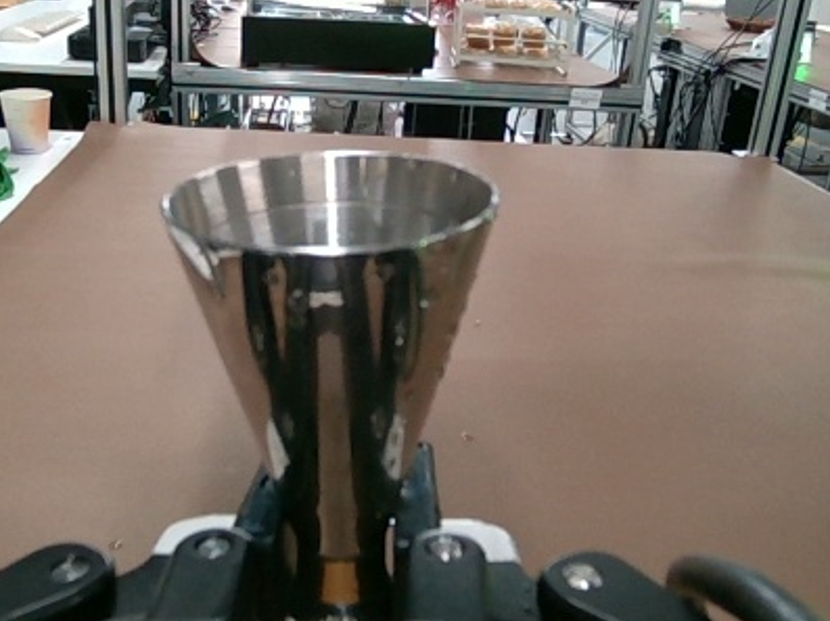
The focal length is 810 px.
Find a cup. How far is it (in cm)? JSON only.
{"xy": [24, 105], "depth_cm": 119.7}
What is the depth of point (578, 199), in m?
1.17
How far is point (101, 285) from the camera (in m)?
0.80
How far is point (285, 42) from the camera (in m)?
1.98
